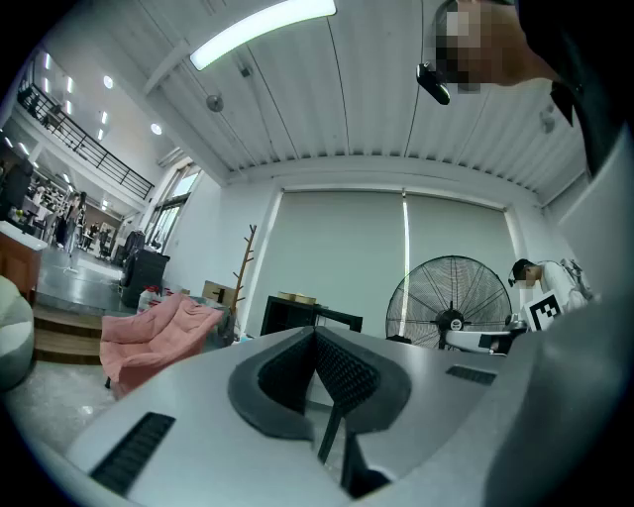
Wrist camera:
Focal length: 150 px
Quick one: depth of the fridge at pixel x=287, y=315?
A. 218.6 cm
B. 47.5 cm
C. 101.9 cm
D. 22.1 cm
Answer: C.
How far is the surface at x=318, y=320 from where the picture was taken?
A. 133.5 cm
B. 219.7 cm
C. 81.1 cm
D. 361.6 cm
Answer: C.
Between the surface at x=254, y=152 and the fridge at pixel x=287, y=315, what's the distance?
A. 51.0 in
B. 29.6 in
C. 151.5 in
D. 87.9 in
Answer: D.
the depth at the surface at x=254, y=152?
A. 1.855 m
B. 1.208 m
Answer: A.
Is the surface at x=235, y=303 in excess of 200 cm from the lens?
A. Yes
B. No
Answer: B.
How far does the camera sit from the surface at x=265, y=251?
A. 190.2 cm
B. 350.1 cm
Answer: A.
